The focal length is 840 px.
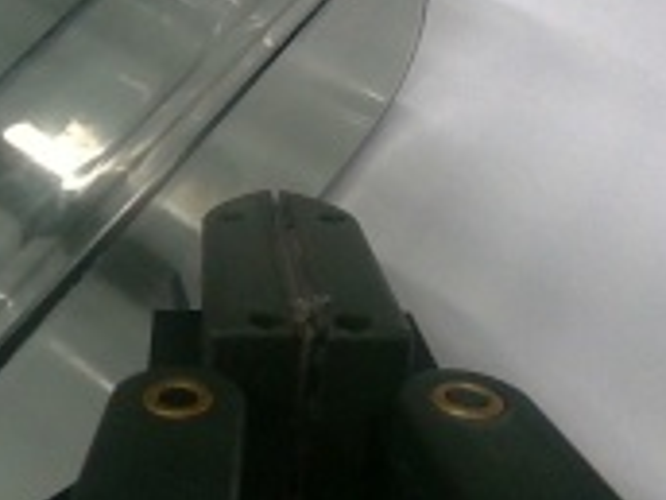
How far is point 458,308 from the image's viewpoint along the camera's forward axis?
0.418 ft

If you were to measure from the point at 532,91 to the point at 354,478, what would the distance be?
87mm

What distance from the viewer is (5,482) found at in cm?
11.0

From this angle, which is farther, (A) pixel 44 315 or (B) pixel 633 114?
(B) pixel 633 114

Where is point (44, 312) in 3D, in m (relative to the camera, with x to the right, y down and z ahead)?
(-0.044, 0.009, 0.122)

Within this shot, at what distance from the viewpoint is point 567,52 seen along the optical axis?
15.1 centimetres

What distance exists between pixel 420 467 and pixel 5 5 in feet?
0.353

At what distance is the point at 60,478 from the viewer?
4.35 inches

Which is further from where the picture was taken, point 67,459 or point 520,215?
point 520,215

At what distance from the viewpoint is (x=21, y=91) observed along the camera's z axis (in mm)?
142

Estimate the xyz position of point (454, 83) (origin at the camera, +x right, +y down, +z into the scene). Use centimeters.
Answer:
(2.0, -2.8, 14.8)

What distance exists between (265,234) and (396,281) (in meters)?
0.038

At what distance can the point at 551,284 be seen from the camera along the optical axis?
0.426 ft

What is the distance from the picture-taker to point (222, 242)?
94 millimetres

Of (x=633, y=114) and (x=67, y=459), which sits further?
(x=633, y=114)

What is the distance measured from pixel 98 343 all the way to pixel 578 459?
2.91 inches

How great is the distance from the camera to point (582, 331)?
12.7 centimetres

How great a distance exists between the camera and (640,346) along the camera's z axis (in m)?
0.126

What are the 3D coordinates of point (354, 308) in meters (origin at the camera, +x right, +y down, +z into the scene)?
(0.002, 0.006, 0.083)
